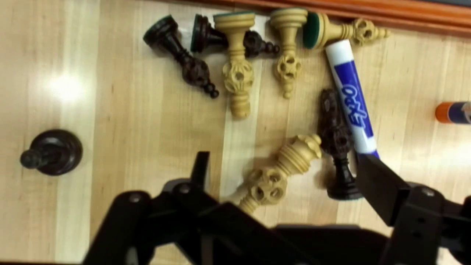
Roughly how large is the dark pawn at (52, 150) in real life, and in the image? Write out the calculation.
True span ≈ 3.5 cm
Edge pixels: (45, 174), (60, 129)
Span in the image = √((60 - 45)² + (174 - 129)²) = 47 px
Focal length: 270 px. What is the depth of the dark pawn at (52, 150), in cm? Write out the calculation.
Depth = focal length · true span / span in the image = 270 · 3.5 / 47 = 20.1 cm
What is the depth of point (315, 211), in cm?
23.6
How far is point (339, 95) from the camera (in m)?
0.220
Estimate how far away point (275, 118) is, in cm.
22.6
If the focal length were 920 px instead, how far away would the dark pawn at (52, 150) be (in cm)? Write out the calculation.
Depth = focal length · true span / span in the image = 920 · 3.5 / 47 = 68.5 cm
